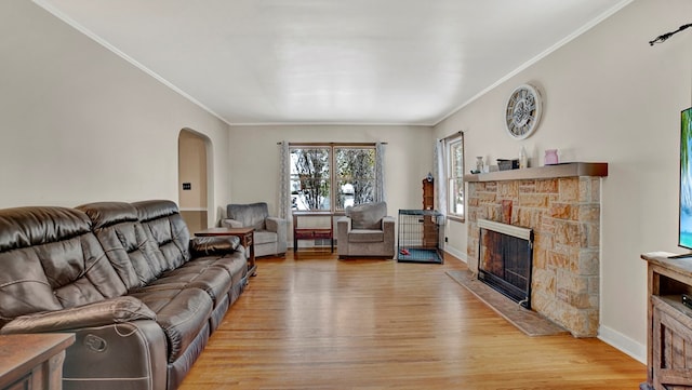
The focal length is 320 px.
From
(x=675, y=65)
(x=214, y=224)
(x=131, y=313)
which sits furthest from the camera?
(x=214, y=224)

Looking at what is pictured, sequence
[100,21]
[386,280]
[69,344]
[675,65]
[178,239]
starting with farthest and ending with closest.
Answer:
[386,280], [178,239], [100,21], [675,65], [69,344]

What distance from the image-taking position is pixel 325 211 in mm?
6504

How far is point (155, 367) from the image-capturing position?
5.26 feet

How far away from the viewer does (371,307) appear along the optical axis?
10.7ft

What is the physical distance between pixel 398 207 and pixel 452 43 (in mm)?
4011

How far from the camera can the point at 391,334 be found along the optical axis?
8.75 ft

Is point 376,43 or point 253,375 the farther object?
point 376,43

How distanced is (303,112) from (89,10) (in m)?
3.30

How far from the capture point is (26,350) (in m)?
1.08

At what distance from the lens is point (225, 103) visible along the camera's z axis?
15.7ft

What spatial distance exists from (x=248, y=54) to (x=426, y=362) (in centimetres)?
304

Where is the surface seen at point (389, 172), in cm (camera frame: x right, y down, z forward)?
(89, -46, 647)

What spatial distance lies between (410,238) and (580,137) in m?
4.03

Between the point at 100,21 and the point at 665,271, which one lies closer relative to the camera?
the point at 665,271

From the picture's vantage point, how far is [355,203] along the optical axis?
6.54 metres

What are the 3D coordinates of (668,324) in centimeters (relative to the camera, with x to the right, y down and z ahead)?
(164, 66, 162)

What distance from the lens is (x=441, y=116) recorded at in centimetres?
576

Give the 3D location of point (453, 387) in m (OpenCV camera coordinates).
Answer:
(0.67, 1.20, 1.98)

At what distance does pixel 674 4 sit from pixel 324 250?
17.7ft

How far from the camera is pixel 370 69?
3.44 m

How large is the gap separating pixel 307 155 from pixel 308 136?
37 centimetres

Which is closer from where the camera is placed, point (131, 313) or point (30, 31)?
point (131, 313)
